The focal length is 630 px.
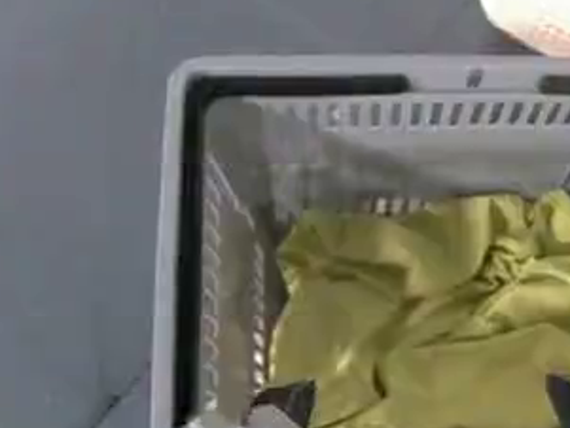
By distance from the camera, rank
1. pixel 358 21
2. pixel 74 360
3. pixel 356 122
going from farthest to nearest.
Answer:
pixel 358 21, pixel 74 360, pixel 356 122

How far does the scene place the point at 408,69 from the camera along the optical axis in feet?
1.451

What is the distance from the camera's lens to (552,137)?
0.497 metres

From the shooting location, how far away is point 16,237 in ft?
2.160

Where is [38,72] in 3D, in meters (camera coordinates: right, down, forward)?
(-0.255, -0.148, 0.737)

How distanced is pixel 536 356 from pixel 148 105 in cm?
47.6

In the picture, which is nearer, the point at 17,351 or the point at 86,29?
the point at 17,351

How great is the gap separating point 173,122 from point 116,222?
0.837 ft

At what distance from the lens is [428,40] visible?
2.411ft

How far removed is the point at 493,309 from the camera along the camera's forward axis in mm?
526

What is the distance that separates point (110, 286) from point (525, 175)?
0.404m

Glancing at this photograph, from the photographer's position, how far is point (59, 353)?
1.992 ft

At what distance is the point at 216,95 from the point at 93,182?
26.6cm

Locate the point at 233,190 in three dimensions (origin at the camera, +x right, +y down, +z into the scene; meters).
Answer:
(-0.037, -0.018, 0.512)

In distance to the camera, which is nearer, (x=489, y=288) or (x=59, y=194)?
(x=489, y=288)

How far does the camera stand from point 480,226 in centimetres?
56.5

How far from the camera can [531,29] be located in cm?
69.0

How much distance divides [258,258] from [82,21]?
37.0cm

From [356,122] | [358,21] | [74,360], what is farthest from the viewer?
[358,21]

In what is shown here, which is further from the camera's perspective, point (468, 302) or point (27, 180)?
point (27, 180)

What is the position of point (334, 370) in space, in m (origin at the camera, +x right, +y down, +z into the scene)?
(0.042, 0.130, 0.518)

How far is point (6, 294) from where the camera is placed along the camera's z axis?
0.634 meters

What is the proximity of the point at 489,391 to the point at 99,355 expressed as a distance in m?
0.351
